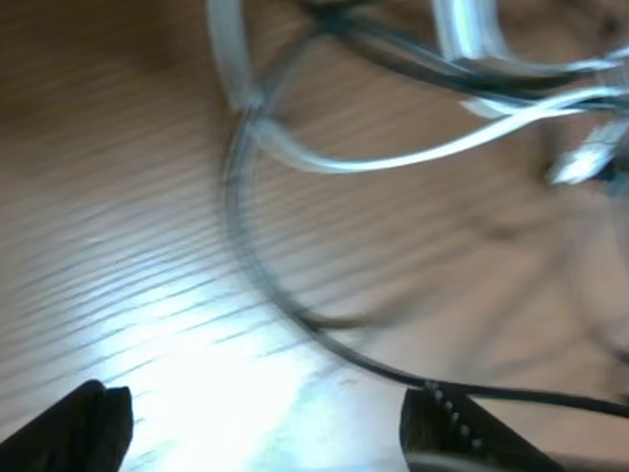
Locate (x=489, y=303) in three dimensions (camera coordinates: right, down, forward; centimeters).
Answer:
(7.7, 3.0, 23.4)

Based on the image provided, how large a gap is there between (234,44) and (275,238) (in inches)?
2.77

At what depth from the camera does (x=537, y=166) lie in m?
0.226

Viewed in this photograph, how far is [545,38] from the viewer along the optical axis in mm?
214

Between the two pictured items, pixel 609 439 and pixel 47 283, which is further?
pixel 609 439

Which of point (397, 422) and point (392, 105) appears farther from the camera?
point (397, 422)

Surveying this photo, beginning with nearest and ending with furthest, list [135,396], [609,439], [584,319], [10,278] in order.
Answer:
1. [10,278]
2. [135,396]
3. [584,319]
4. [609,439]

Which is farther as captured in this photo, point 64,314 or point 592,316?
point 592,316

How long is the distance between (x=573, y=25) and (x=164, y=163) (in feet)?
0.577

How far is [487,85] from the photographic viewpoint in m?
0.209

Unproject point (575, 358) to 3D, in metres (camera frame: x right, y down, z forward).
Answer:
(0.127, 0.060, 0.260)

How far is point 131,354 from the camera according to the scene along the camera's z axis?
0.182m

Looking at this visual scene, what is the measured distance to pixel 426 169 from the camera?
208 mm

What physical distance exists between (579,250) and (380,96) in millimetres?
126

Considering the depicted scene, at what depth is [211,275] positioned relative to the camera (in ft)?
0.610

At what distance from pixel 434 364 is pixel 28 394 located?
16.5cm

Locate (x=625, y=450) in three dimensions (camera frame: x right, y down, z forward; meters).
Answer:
(0.167, 0.116, 0.289)

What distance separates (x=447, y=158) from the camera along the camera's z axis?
0.210m

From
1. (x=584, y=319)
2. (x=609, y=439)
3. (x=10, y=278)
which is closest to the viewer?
(x=10, y=278)

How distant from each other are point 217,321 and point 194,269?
0.023 m

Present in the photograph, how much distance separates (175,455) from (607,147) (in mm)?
229

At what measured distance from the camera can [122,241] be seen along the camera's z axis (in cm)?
17.2

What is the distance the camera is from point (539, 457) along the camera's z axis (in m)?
0.070
